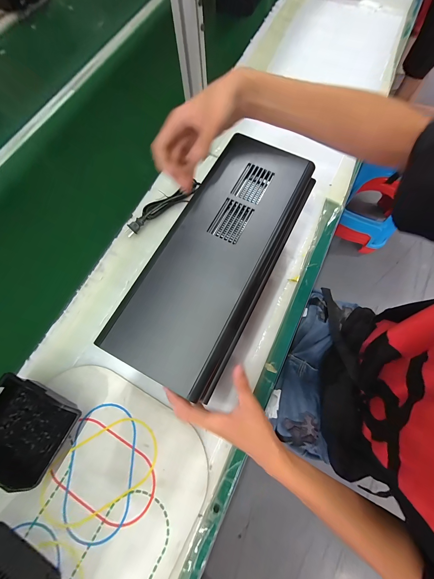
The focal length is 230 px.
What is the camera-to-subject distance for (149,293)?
0.275 m

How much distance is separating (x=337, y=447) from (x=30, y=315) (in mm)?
652

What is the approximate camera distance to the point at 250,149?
33.8cm

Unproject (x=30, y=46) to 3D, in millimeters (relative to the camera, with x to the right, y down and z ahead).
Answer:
(-705, -918, 863)

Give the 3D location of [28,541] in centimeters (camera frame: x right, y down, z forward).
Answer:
(-28.0, 37.6, 34.0)

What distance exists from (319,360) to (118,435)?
43.1 centimetres

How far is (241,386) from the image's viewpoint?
300 millimetres

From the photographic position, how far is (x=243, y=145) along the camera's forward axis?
0.339 m

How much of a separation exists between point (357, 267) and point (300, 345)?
0.980 meters

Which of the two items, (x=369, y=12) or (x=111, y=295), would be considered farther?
(x=369, y=12)

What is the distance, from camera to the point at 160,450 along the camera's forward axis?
1.242ft

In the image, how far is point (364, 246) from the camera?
1233 millimetres

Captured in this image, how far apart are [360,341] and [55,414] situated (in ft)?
1.879

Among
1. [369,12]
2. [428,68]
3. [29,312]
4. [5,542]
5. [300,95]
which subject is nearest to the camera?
[300,95]

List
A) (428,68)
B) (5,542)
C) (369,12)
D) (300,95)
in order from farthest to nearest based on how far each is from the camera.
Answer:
(428,68) > (369,12) > (5,542) > (300,95)

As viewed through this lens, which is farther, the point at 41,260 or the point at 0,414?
the point at 41,260

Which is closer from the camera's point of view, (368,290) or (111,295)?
(111,295)

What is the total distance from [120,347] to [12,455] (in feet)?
1.041

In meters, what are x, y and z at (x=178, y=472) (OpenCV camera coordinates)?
(-0.061, 0.294, 0.367)

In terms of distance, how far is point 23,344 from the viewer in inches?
17.76

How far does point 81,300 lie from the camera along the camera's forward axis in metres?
0.462

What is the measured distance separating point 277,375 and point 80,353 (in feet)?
1.224

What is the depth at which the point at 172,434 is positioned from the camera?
392 mm
